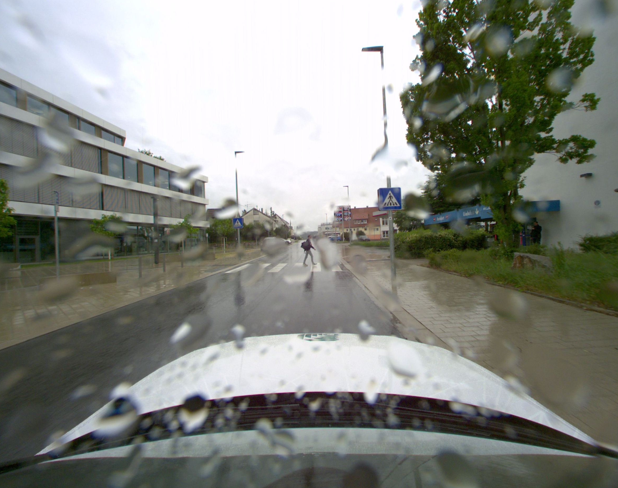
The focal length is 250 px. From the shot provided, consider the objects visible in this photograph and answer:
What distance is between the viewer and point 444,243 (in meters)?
14.9

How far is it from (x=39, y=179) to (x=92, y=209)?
5.13m

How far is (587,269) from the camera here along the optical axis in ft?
16.9

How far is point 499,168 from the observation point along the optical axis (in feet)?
32.3

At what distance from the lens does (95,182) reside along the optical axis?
29375 millimetres

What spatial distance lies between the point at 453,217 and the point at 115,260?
105 ft

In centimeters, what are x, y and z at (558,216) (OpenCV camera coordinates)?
(1367, -152, 1359)

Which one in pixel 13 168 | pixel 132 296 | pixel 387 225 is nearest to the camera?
pixel 132 296

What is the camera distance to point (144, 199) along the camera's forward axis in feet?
117

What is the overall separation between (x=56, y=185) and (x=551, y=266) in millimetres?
37672

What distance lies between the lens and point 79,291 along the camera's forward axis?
9.25 metres

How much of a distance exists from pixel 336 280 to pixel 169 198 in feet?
129

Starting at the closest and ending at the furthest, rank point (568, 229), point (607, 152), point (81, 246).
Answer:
point (607, 152) → point (568, 229) → point (81, 246)

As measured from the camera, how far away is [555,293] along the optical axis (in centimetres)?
523

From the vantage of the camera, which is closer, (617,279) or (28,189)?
(617,279)

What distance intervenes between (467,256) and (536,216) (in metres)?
9.25

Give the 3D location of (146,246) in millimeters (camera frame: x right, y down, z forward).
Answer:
(-28430, 434, 45434)

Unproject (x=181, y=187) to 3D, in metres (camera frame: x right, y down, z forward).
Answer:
(-20.97, -9.23, 42.43)

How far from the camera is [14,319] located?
5323 mm

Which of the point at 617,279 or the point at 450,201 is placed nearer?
the point at 617,279

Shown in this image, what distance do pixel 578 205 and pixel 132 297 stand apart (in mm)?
19474

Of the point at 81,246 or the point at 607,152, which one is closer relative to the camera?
the point at 607,152

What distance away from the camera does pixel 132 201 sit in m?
34.0
